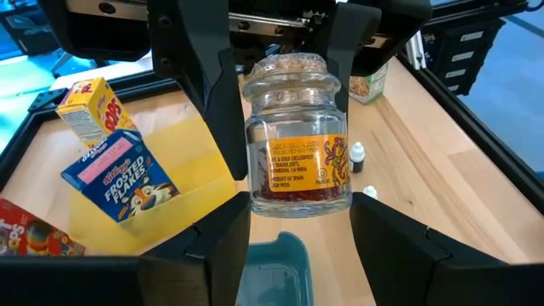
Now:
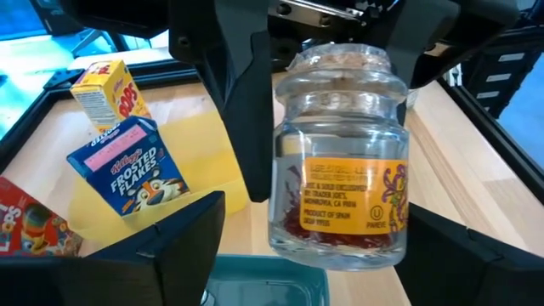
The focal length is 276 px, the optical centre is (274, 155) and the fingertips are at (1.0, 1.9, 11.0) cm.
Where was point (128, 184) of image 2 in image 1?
[121, 193]
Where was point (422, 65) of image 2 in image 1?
[367, 56]
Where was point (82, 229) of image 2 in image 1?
[83, 238]
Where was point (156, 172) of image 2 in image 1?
[146, 178]
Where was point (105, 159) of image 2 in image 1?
[97, 171]
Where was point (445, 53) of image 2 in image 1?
[385, 44]
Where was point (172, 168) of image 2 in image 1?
[161, 174]
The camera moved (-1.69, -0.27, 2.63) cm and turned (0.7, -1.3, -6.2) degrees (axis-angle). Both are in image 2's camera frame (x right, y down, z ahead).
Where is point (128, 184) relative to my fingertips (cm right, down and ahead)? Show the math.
Same point in image 1: (121, 193)
Lens distortion: small
Without the rotation = (121, 193) rotated by (-0.7, 1.3, 6.2) degrees = (126, 180)
Disparity in y = 180 - 184 = -4 px, too small to triangulate
Depth ~ 26.5 cm
Right of the camera = (x - centre x) * depth / focal length = (128 - 274) * 26.5 / 276 = -14.0 cm
Down from the camera = (y - centre y) * depth / focal length = (184 - 155) * 26.5 / 276 = 2.8 cm
Offset = (right, down, depth) - fingertips = (-14.0, 2.8, 26.5) - (1.0, 1.9, 11.0) = (-15.0, 0.9, 15.5) cm
Would the fingertips close on that exact spot? no
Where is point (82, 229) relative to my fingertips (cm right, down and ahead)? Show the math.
Same point in image 1: (83, 238)
Lens distortion: small
Without the rotation = (83, 238) rotated by (-0.7, 1.3, 6.2) degrees = (84, 220)
Disparity in y = 220 - 229 = -9 px, too small to triangulate
Depth ~ 26.8 cm
Right of the camera ~ -18.9 cm
Down from the camera ~ 7.2 cm
Offset = (right, down, depth) - fingertips = (-18.9, 7.2, 26.8) - (1.0, 1.9, 11.0) = (-19.9, 5.3, 15.8) cm
Would the fingertips close on that exact spot? no
